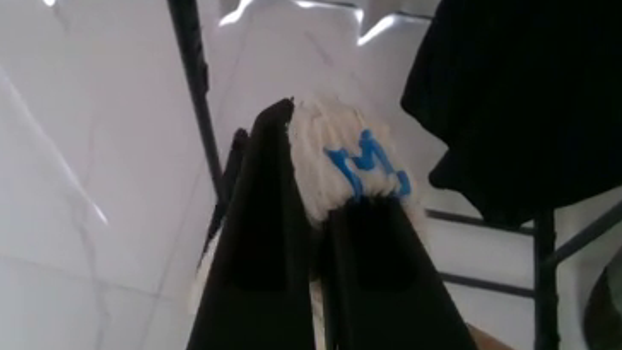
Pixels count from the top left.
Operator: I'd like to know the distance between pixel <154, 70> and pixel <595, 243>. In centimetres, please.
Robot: They're about 111.5 cm apart.
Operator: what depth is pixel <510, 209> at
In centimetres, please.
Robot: Estimated at 88.2 cm.
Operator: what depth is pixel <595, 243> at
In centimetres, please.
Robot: Pixel <595, 243> sits about 127.2 cm away.
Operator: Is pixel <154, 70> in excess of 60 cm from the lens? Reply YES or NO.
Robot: YES
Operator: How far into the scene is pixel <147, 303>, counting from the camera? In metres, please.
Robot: Estimated at 1.172 m.
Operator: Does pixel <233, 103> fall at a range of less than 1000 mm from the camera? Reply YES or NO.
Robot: NO
